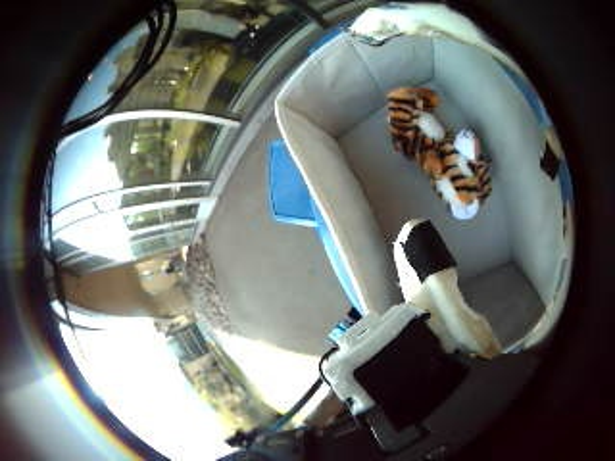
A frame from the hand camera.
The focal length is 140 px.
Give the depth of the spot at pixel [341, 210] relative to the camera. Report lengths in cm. approx. 13.6 centimeters
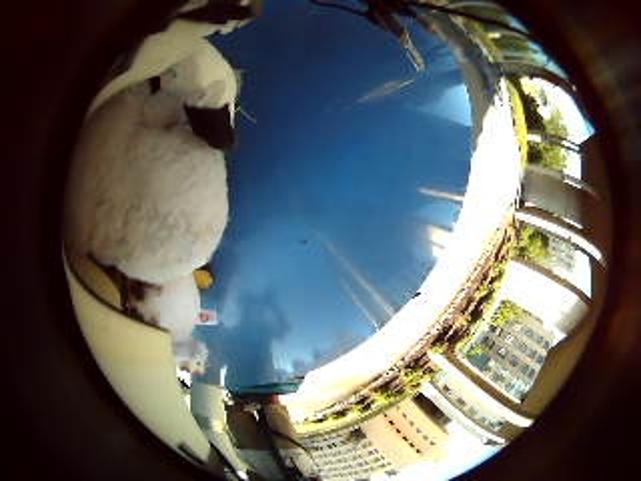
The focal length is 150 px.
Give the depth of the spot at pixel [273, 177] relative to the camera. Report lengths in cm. approx. 11.7 centimeters
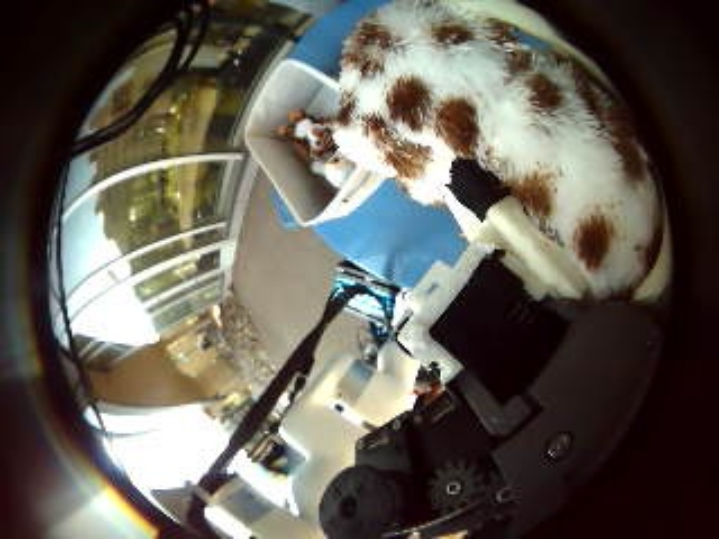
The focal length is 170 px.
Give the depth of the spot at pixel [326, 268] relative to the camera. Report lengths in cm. approx. 163.1 centimeters
